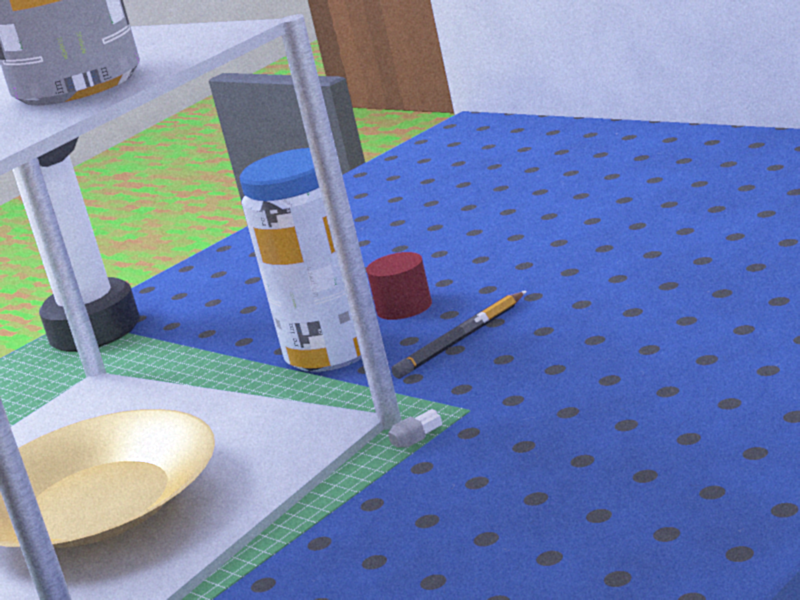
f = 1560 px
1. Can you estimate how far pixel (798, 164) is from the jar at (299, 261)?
465 millimetres.
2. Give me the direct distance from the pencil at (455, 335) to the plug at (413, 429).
144 millimetres.
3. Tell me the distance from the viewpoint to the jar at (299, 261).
1088 millimetres.
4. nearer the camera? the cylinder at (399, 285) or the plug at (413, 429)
The plug.
